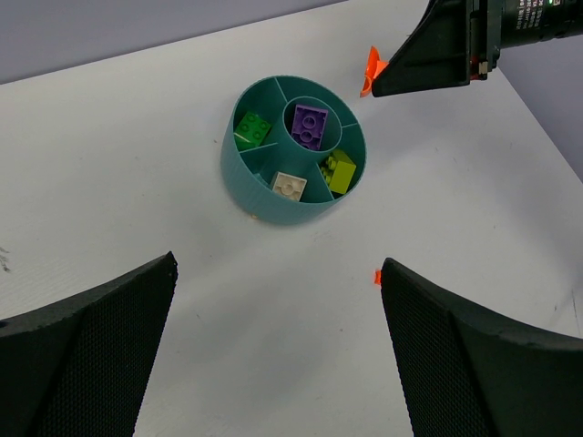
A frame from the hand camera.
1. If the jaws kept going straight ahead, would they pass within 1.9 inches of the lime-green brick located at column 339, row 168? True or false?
false
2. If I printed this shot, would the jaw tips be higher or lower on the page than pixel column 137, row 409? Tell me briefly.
The jaw tips are higher in the shot.
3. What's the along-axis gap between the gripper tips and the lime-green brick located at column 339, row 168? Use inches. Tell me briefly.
Roughly 7.0 inches ahead of the tips.
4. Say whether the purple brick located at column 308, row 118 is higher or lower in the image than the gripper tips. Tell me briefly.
In the image, the purple brick located at column 308, row 118 appears higher than the gripper tips.
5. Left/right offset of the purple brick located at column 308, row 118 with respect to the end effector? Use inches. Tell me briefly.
Roughly 0.8 inches to the right for the purple brick located at column 308, row 118.
